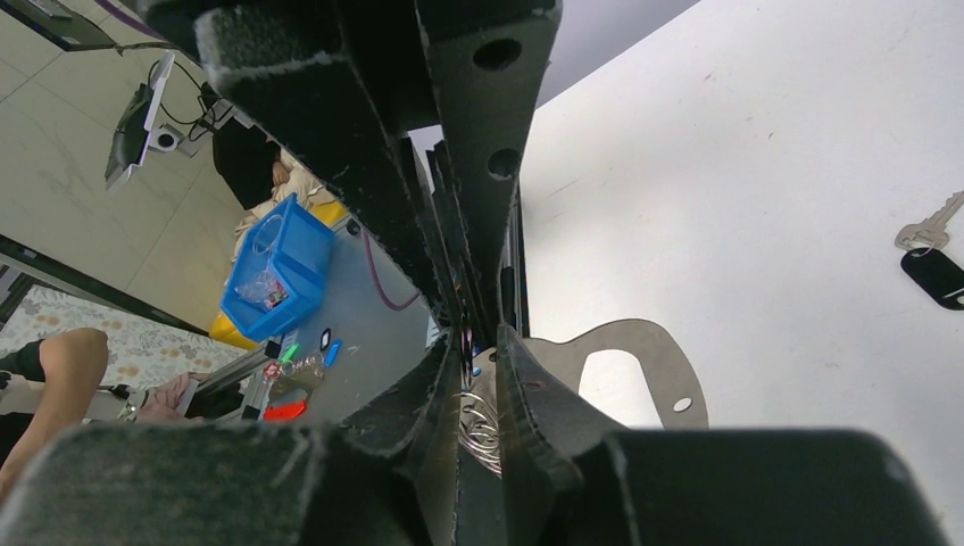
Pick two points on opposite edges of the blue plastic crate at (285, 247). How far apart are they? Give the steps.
Real size ≈ 24.4 cm
Edges: (232, 320), (326, 226)
Size in the image = √((326 − 232)² + (320 − 226)²) = 133 px
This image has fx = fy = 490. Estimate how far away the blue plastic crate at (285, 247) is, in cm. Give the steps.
Depth = focal length × real size ÷ size in the image = 490 × 24.4 ÷ 133 = 89.9 cm
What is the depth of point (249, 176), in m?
2.98
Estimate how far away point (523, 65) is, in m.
0.09
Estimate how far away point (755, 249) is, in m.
0.39
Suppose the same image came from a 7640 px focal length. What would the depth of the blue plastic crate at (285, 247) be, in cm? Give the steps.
Depth = focal length × real size ÷ size in the image = 7640 × 24.4 ÷ 133 = 1401.6 cm
